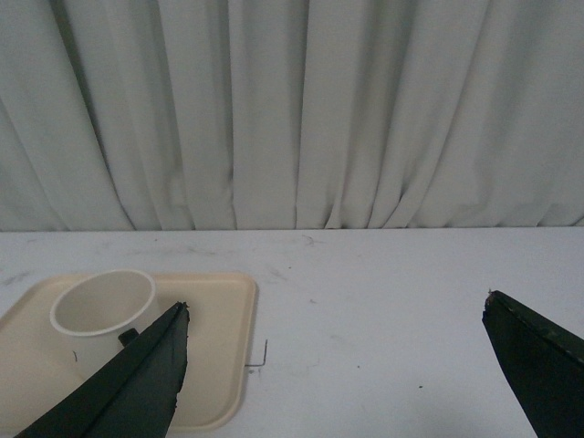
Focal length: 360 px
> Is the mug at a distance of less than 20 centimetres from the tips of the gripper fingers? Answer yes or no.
No
